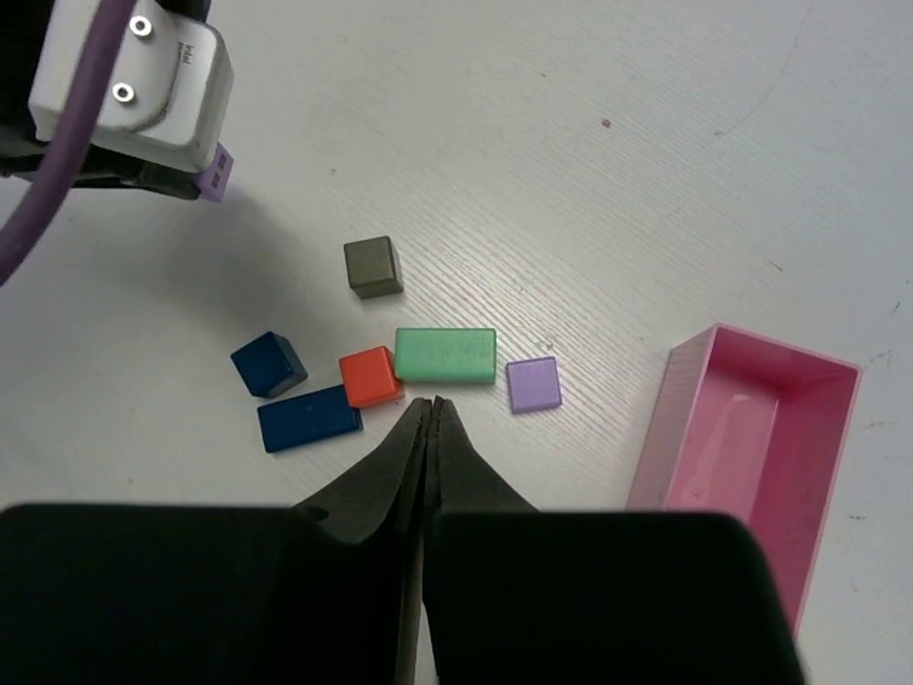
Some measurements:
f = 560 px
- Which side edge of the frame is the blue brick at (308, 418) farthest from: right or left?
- right
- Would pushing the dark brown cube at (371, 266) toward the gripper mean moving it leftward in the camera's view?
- no
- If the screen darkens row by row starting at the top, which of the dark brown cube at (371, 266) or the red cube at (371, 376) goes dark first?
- the dark brown cube
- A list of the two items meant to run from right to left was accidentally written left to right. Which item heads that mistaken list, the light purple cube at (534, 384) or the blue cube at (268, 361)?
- the blue cube
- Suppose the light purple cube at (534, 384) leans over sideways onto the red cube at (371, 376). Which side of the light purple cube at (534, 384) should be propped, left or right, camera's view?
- left
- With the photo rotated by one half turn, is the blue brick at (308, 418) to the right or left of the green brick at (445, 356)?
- right
